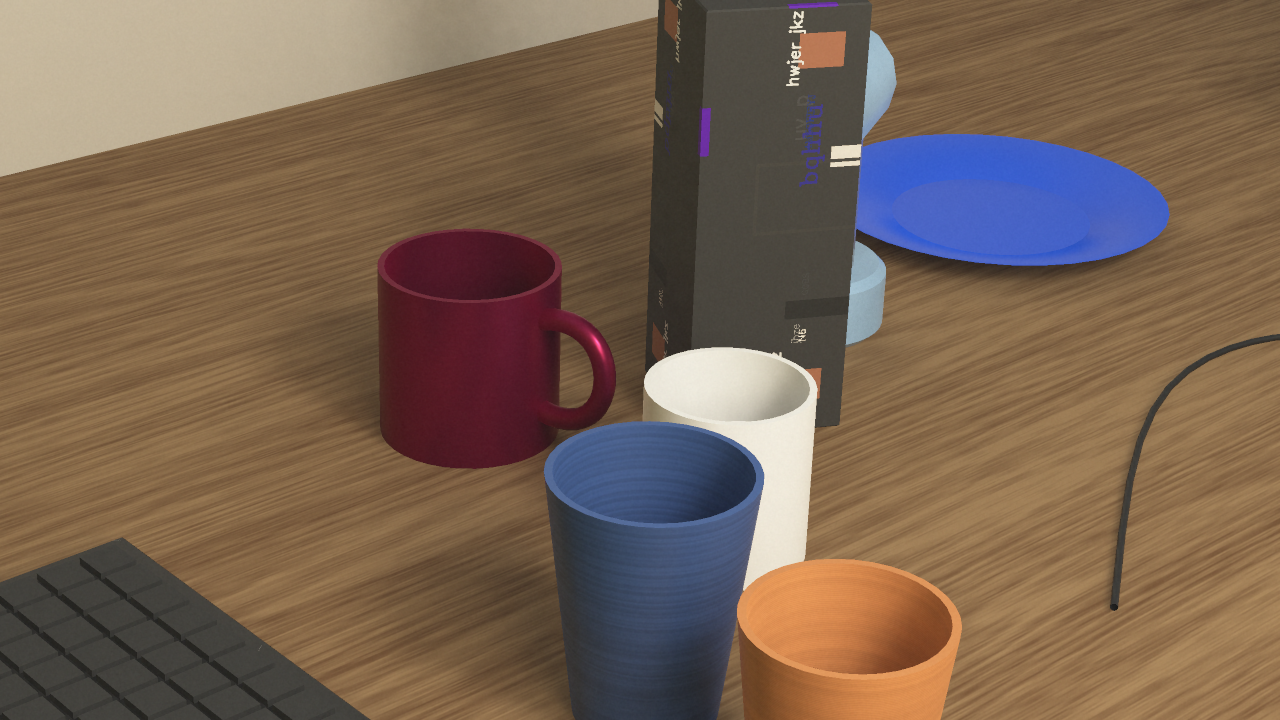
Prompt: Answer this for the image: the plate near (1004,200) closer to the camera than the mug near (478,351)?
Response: no

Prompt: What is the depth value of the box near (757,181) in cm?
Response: About 102.3 centimeters from the camera.

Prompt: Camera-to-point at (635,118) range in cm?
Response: It's roughly 145.2 centimeters from the lens.

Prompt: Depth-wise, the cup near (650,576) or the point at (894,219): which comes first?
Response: The cup near (650,576) is in front.

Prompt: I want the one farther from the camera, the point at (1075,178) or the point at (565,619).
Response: Farther: the point at (1075,178)

